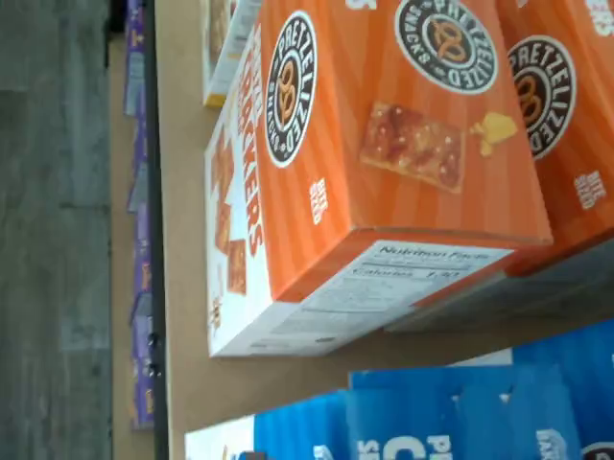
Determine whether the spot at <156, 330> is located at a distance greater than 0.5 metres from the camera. No
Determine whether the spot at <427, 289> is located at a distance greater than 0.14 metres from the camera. Yes
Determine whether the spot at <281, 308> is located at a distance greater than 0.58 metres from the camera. No
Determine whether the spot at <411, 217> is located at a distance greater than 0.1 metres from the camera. Yes
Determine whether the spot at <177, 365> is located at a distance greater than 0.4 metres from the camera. No
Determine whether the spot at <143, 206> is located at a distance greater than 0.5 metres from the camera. Yes
